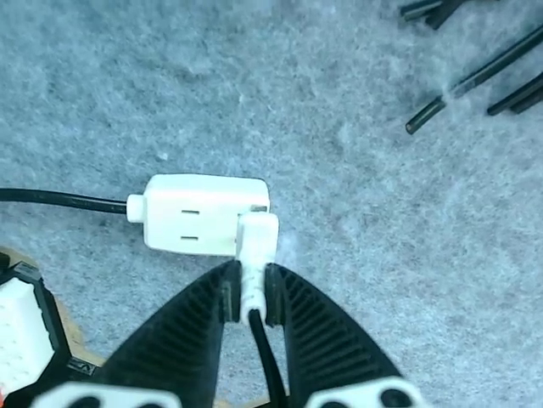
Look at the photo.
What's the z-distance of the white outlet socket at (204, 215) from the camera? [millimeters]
156
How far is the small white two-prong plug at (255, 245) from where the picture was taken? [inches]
5.3
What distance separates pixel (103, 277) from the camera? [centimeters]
19.1
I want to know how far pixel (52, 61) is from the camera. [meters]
0.147
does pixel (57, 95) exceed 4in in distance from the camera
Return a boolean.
True
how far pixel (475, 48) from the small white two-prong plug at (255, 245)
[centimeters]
11.0
